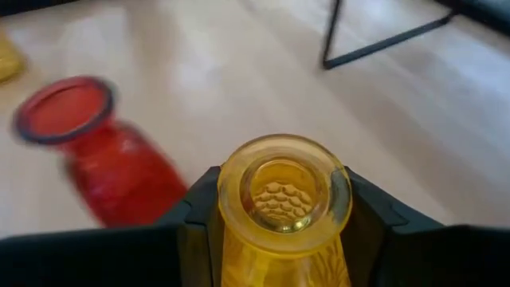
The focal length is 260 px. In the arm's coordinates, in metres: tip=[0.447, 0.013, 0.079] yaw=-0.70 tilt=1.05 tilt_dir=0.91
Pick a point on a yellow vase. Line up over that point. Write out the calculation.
Yellow vase: pixel (284, 209)
Spot straight below the gripper: (278, 185)
Gap right in the picture ~ 0.001 m
Gap up in the picture ~ -0.015 m
Picture right, in the arm's axes = (cos(yaw), sin(yaw)) = (cos(-0.70), sin(-0.70)) = (0.765, -0.644)
Picture up, in the arm's axes = (-sin(yaw), cos(yaw)) = (0.644, 0.765)
Move = gap right * picture right + gap up * picture up = 0.001 * (0.765, -0.644) + (-0.015) * (0.644, 0.765) = (-0.009, -0.012) m
New position = tip + move = (0.447, 0.013) + (-0.009, -0.012) = (0.438, 0.001) m
Length of the move = sqrt((-0.009)**2 + (-0.012)**2) = 0.015 m
Lined up before moving (within 0.02 m)? 0.015 < 0.02, so yes
